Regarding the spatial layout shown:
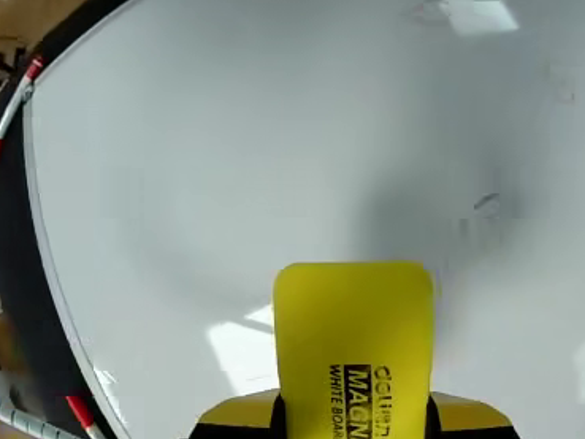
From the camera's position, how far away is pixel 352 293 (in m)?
0.087

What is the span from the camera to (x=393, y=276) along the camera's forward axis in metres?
0.086

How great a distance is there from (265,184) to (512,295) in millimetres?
180

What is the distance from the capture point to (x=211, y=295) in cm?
21.8

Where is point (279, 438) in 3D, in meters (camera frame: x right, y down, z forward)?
(-0.006, 0.061, 0.080)

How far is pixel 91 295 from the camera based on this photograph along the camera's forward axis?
0.780ft

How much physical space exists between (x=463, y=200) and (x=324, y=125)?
0.333 ft

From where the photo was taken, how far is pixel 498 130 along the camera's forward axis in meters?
0.189

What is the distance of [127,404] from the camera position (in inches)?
9.03

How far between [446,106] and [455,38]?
0.196 ft

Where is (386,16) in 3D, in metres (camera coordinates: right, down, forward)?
(0.060, -0.151, 0.206)

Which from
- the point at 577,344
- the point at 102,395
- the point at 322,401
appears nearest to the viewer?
the point at 322,401

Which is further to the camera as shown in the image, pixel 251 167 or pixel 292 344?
pixel 251 167

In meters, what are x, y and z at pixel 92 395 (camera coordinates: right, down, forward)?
(-0.195, 0.151, 0.238)

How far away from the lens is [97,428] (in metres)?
0.239

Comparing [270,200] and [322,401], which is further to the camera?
[270,200]

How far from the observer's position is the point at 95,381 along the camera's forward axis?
236 mm

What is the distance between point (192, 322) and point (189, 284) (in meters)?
0.027

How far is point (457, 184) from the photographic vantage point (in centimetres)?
19.3

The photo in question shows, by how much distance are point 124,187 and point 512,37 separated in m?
0.318

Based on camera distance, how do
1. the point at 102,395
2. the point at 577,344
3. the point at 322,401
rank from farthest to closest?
the point at 102,395, the point at 577,344, the point at 322,401

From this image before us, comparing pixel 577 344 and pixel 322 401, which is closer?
pixel 322 401

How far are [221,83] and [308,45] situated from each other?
67 mm
